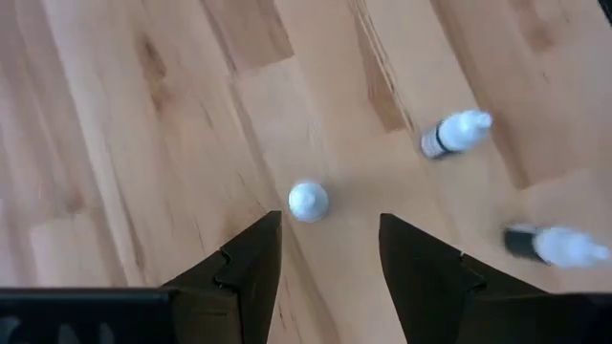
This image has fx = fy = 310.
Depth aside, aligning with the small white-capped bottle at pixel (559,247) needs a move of 0.100 m to the right and 0.020 m down.
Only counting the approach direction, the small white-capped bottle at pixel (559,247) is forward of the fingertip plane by 0.019 m.
